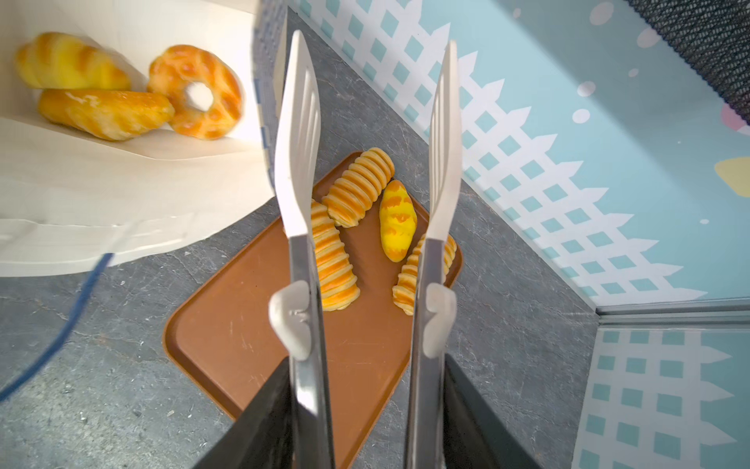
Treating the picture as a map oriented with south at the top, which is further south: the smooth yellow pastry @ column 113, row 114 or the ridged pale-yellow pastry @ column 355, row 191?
The smooth yellow pastry
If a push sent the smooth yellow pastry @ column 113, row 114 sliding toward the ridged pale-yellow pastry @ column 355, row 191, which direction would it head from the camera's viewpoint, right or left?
Right
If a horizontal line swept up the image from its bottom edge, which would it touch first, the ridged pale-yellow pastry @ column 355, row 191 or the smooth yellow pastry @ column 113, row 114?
The ridged pale-yellow pastry
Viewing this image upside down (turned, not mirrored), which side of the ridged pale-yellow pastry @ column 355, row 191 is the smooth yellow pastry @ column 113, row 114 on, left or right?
Right
